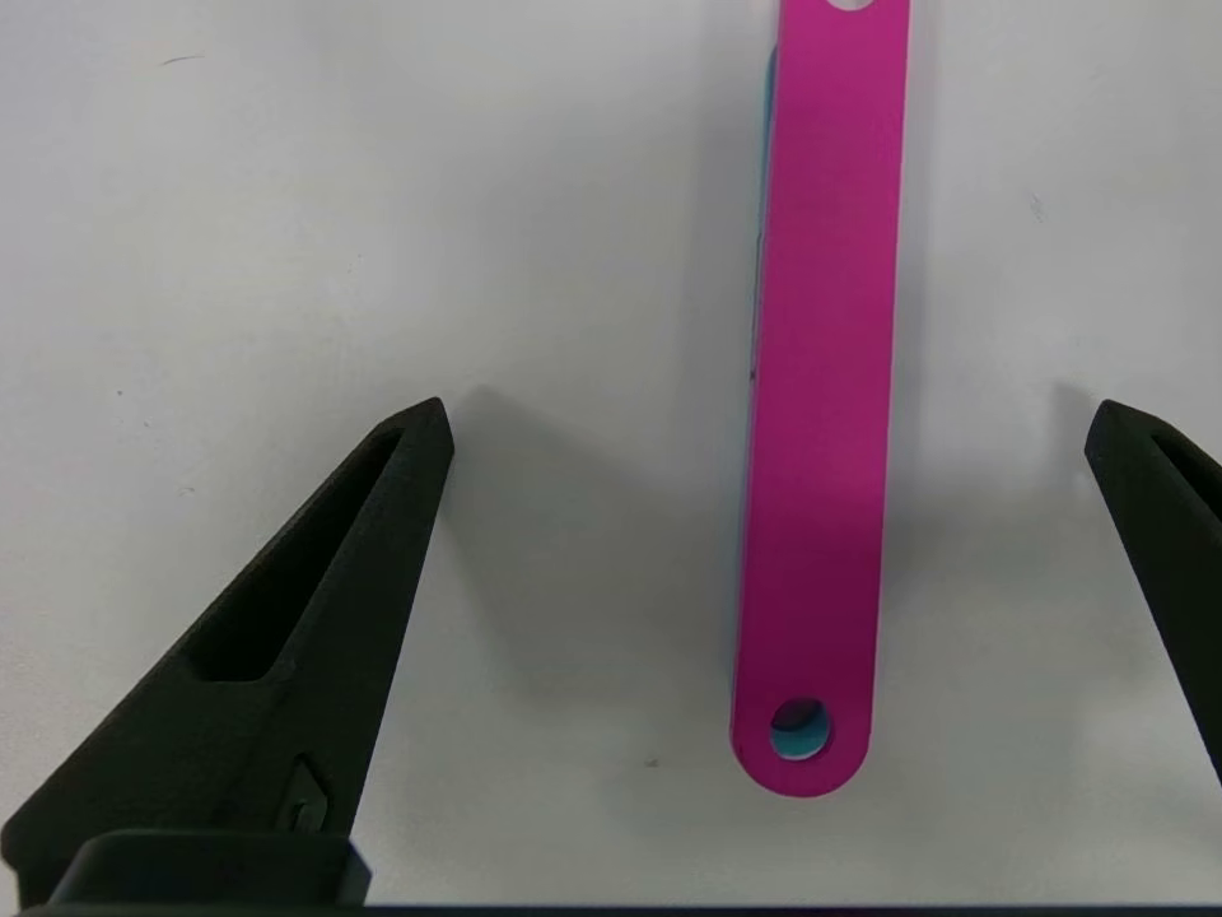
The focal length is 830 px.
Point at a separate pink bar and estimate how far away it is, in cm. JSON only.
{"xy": [824, 382], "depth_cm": 11.9}
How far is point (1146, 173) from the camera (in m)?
0.141
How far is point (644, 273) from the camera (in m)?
0.133
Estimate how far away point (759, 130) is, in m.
0.137
